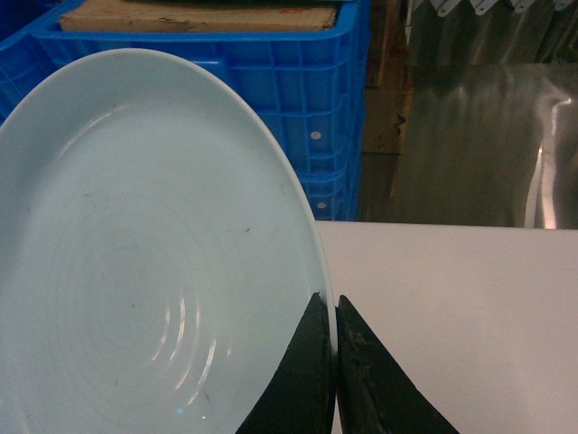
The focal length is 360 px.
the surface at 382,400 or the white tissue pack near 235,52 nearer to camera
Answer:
not found
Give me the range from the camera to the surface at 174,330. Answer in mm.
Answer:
125 mm
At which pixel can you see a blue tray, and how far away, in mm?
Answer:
280,86, 343 mm
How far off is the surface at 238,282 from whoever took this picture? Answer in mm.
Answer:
117 mm
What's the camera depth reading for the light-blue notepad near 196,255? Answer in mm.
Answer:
no light-blue notepad in view
